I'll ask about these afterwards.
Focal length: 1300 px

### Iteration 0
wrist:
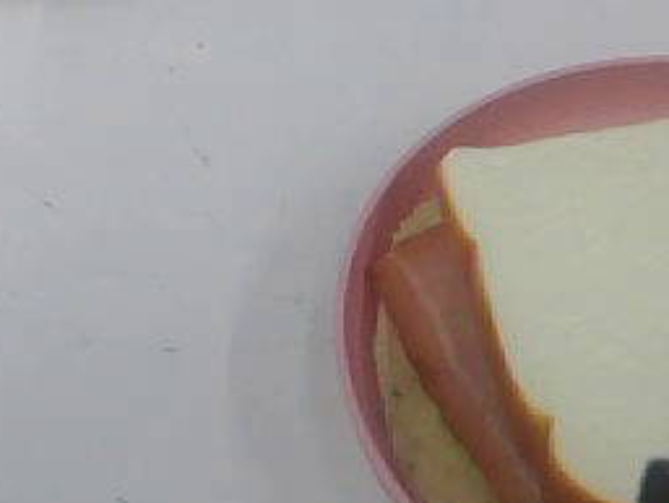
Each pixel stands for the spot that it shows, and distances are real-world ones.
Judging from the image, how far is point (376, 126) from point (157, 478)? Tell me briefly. 15.9 cm
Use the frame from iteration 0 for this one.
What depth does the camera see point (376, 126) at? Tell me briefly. Approximately 48.2 cm.
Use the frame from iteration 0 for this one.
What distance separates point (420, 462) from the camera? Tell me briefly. Around 38.2 cm.

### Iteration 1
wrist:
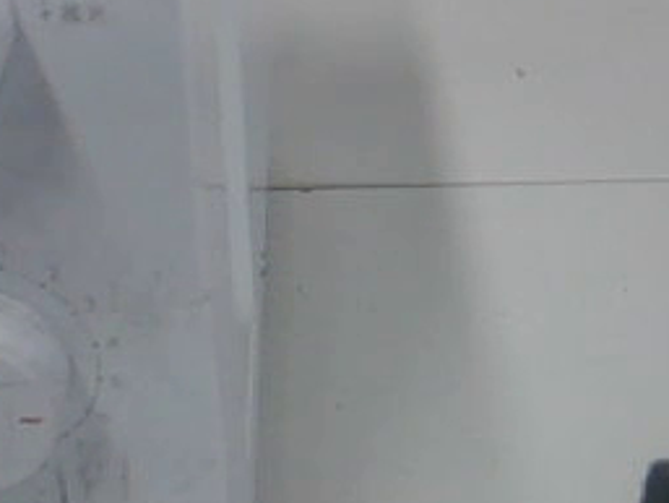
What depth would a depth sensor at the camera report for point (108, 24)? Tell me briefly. It's 21.4 cm away.
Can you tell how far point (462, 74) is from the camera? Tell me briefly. Looks like 61.0 cm.

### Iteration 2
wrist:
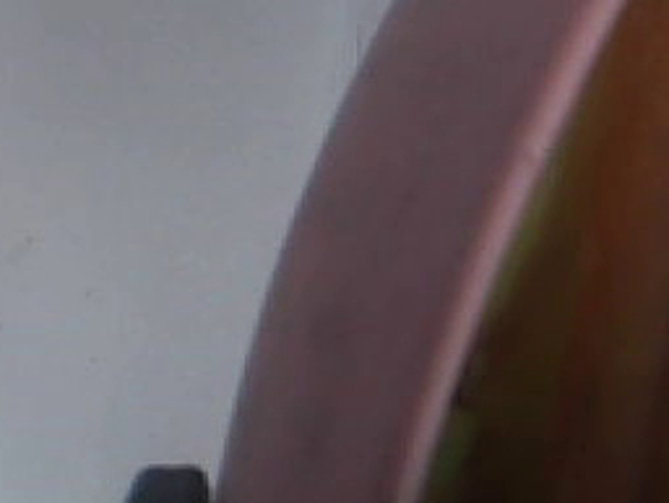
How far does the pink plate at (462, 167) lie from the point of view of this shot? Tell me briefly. 8.2 cm.
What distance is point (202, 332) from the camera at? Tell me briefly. Maybe 29.8 cm.
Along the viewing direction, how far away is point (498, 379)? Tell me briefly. About 11.9 cm from the camera.
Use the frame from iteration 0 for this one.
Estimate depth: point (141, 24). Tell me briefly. Point (141, 24) sits about 52.3 cm away.
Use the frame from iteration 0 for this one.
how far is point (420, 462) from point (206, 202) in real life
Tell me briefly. About 13.5 cm, straight-line.
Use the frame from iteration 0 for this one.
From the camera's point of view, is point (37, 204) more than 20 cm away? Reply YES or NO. YES
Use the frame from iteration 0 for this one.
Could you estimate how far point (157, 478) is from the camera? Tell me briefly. The depth is 40.0 cm.
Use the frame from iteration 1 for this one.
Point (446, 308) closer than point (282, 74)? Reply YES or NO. YES
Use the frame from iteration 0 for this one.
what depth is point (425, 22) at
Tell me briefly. It's 51.3 cm away.
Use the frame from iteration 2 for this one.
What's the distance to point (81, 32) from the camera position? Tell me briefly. 25.8 cm.
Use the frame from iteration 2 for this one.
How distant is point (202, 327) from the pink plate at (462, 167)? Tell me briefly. Best guess: 22.0 cm.
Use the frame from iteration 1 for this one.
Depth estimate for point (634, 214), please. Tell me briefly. It's 50.8 cm away.
